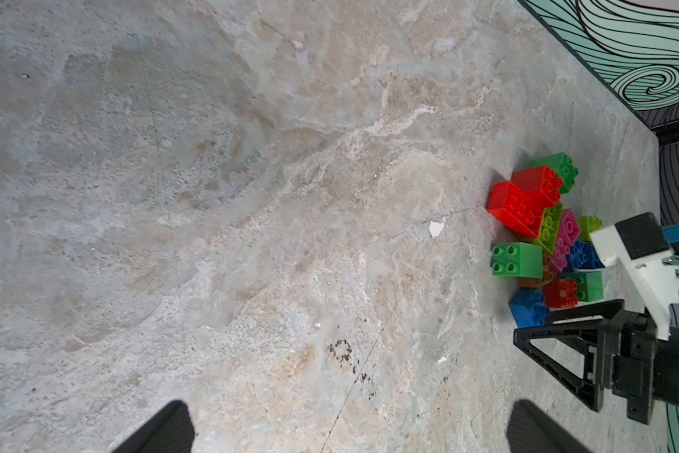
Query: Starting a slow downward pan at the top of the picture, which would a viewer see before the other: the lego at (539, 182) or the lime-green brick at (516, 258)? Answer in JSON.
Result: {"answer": "the lego"}
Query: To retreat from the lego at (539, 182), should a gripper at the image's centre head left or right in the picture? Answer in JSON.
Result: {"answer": "left"}
